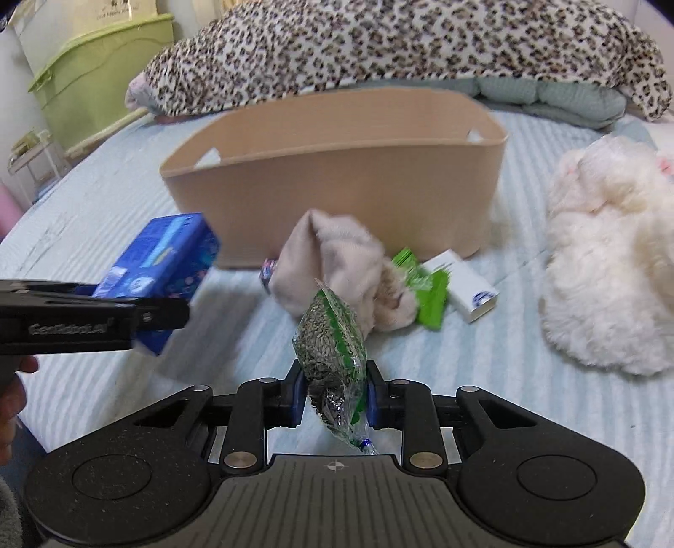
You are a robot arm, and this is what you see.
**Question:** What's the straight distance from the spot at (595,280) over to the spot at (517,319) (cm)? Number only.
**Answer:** 7.2

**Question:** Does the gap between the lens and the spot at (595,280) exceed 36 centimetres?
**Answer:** no

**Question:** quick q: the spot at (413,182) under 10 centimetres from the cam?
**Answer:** no

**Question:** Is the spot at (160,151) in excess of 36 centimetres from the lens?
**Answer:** yes

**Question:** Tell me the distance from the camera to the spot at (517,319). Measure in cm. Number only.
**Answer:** 21.3

